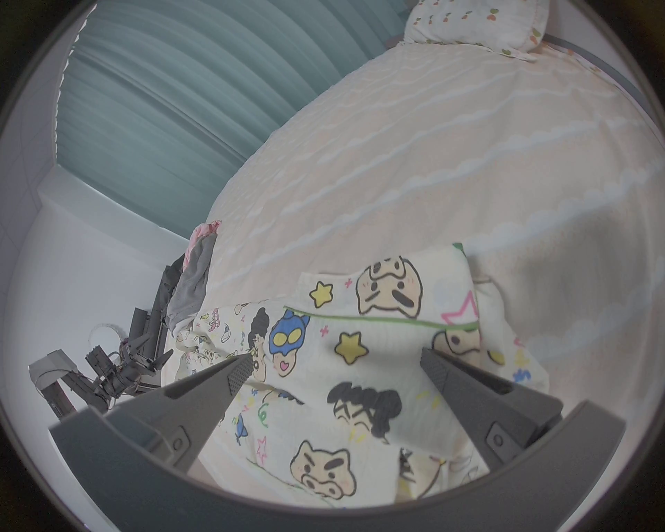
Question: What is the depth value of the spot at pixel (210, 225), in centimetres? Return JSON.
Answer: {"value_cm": 66.6}

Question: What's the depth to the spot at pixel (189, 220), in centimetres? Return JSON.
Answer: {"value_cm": 181.7}

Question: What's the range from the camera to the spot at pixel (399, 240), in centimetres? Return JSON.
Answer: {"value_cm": 14.3}

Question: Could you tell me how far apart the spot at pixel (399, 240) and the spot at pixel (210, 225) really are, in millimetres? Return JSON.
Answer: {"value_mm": 793}

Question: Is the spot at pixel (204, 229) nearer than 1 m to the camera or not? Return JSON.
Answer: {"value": true}

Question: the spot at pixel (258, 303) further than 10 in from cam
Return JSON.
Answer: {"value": false}

